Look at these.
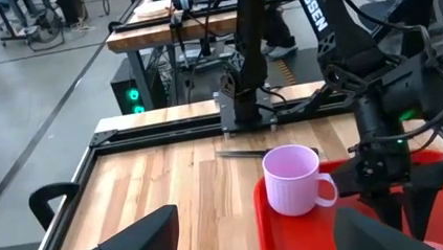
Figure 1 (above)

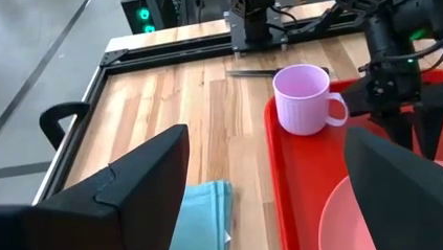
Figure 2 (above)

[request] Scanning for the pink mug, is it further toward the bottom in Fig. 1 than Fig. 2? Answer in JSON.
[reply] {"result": "yes"}
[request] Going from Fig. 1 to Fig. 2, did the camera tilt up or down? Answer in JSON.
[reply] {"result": "down"}
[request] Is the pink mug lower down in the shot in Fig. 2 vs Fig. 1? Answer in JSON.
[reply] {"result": "no"}
